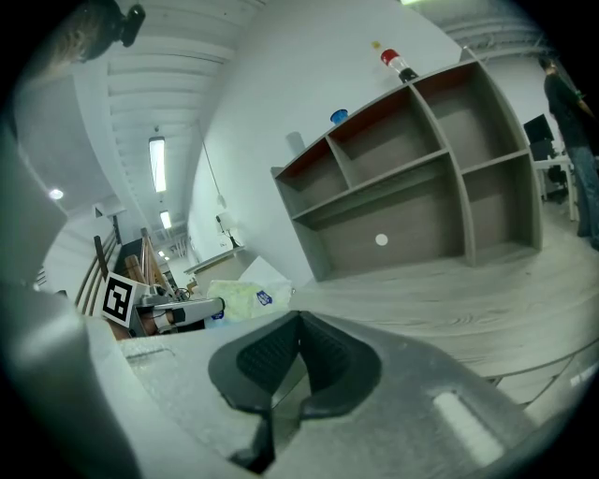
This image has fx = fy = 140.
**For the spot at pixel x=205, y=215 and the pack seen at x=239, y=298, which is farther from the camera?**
the spot at pixel x=205, y=215

